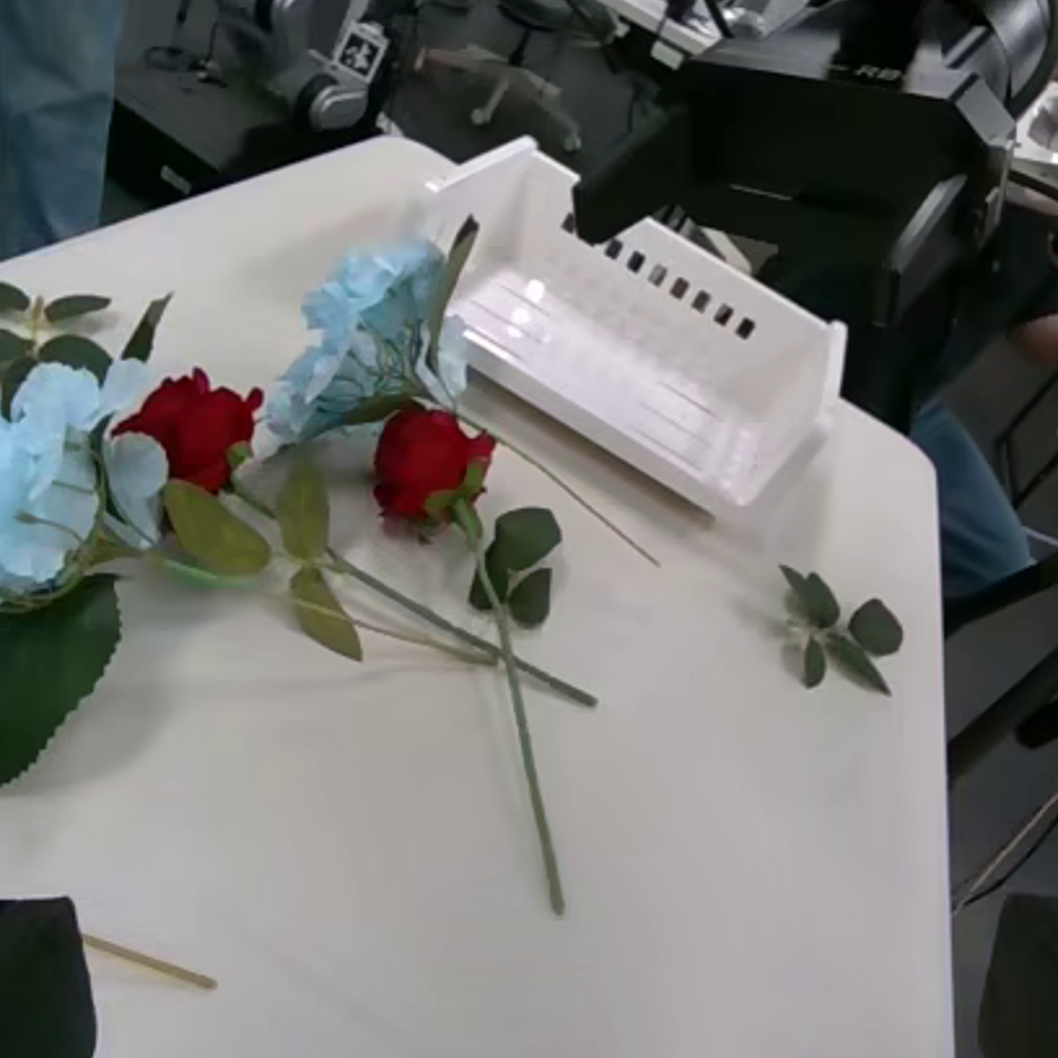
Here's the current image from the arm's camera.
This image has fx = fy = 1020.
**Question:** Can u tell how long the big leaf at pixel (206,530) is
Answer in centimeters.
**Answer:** Based on the photo, the length of the big leaf at pixel (206,530) is estimated at 6.3 centimeters.

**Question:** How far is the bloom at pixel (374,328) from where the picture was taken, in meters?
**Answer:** The camera is separated from the bloom at pixel (374,328) by 0.626 meters.

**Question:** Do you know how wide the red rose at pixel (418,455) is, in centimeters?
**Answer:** The red rose at pixel (418,455) is roughly 6.8 centimeters across.

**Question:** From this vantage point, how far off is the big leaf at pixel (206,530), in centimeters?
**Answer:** The range from the camera to the big leaf at pixel (206,530) is 53.2 centimeters.

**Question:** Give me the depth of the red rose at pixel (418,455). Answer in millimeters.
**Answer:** The red rose at pixel (418,455) sits 614 millimeters from the camera.

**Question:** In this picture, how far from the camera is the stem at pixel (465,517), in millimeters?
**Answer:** The camera is separated from the stem at pixel (465,517) by 626 millimeters.

